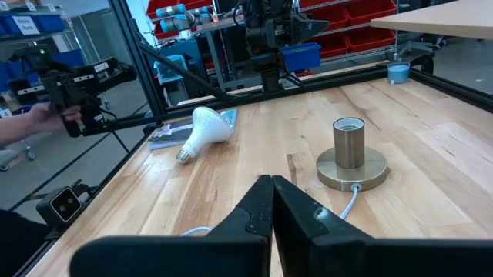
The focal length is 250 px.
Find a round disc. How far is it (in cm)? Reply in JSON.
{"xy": [337, 177], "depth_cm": 32.6}
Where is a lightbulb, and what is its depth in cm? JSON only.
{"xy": [211, 131], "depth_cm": 49.2}
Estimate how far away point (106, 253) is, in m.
0.03
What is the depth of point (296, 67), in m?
2.33
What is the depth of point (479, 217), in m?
0.25
